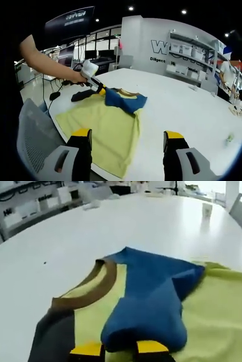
Q: Looking at this photo, is the dark sleeve located at x=48, y=339 farther from the camera than the spot at x=101, y=350? Yes or no?
A: yes
Q: Camera-to-brown-trimmed collar located at x=96, y=282 range?
A: 22.4 centimeters
Q: Tell me the distance from the viewpoint to the white tabletop located at x=8, y=291.
A: 22.8 centimeters
